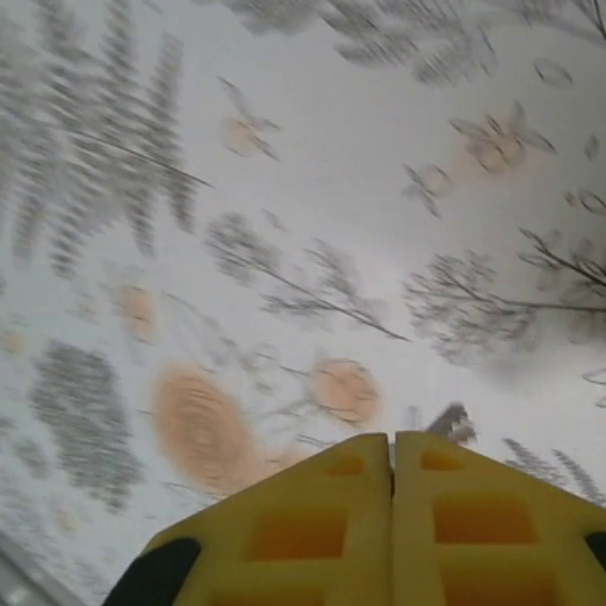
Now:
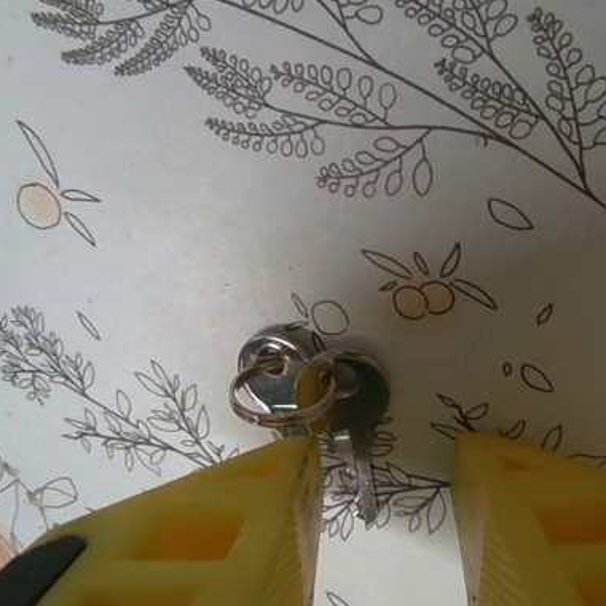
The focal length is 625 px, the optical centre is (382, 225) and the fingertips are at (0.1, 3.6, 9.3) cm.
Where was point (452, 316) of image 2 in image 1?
[522, 163]
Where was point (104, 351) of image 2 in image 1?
[285, 237]
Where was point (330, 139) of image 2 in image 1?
[421, 45]
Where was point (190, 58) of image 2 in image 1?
[325, 9]
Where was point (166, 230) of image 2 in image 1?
[319, 136]
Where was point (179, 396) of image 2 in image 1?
[339, 264]
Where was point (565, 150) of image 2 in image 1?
[586, 15]
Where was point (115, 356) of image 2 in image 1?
[292, 240]
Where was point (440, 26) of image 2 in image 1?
out of view
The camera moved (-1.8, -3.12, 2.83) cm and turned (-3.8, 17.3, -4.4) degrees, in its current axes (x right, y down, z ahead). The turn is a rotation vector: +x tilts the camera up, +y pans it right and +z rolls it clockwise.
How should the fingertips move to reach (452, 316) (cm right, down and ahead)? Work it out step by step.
Same point in image 1: (522, 163)
Lens distortion: small
Without the rotation = (522, 163) rotated by (3.8, -17.3, 4.4) degrees = (337, 126)
Disparity in y = 126 − 316 = -190 px
Pixels from centre = 126 − 225 = -99 px
Depth = (focal length × move down − pixels from centre × move ahead) / disparity = (625 × (-3.12) − (-99) × 2.83) / (-190) = (-1950 − (-280.17)) / (-190) = -1669.83 / (-190) = 8.8 cm
Right of the camera = (x − centre x) × depth / focal length = (452 − 382) × 8.8 / 625 = 1.0 cm
Down from the camera = (y − centre y) × depth / focal length = (316 − 225) × 8.8 / 625 = 1.3 cm
Offset = (right, down, depth) − fingertips = (1.0, 1.3, 8.8) − (0.1, 3.6, 9.3) = (0.9, -2.3, -0.5) cm
Between the fingers? no
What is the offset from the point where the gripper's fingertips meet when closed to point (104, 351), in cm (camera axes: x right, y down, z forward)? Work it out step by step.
Same point in image 1: (285, 237)
Lens distortion: small
Without the rotation = (285, 237) rotated by (3.8, -17.3, 4.4) degrees = (76, 178)
Disparity in y = 178 − 351 = -173 px
Pixels from centre = 178 − 225 = -47 px
Depth = (focal length × move down − pixels from centre × move ahead) / disparity = (625 × (-3.12) − (-47) × 2.83) / (-173) = (-1950 − (-133.01)) / (-173) = -1816.99 / (-173) = 10.5 cm
Right of the camera = (x − centre x) × depth / focal length = (104 − 382) × 10.5 / 625 = -4.7 cm
Down from the camera = (y − centre y) × depth / focal length = (351 − 225) × 10.5 / 625 = 2.1 cm
Offset = (right, down, depth) − fingertips = (-4.7, 2.1, 10.5) − (0.1, 3.6, 9.3) = (-4.8, -1.5, 1.2) cm
Between the fingers? no
